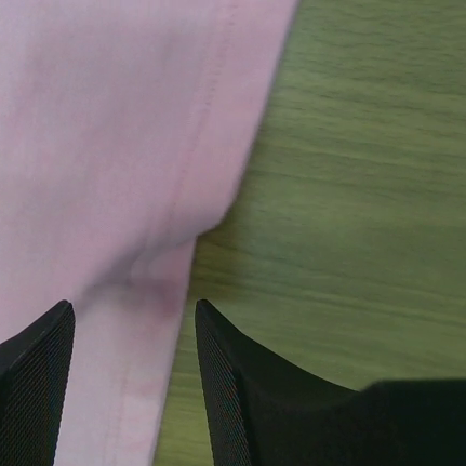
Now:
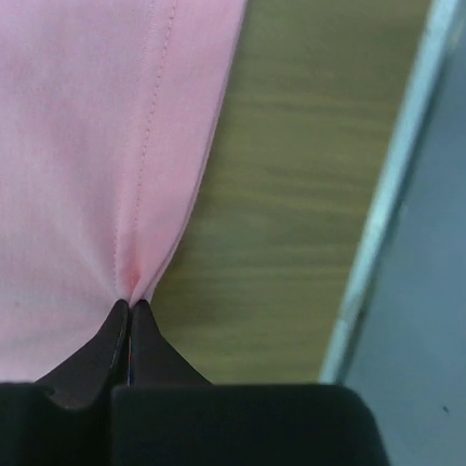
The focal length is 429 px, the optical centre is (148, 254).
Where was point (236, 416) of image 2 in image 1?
on the gripper
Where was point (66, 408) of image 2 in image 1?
on the gripper
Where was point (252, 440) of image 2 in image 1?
on the gripper
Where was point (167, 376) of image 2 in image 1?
on the gripper
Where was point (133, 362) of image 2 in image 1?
on the gripper
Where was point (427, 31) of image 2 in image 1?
out of view
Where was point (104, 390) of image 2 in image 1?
on the gripper
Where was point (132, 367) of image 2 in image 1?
on the gripper
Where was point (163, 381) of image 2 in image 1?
on the gripper
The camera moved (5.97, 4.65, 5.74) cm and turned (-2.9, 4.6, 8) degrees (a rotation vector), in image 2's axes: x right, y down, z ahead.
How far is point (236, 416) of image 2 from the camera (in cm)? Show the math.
Match in image 1: it moves with the camera, so can't triangulate
Depth by eye ≈ 3.2 cm
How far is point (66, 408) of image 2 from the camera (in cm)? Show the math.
Match in image 1: it moves with the camera, so can't triangulate
Depth by eye ≈ 4.2 cm
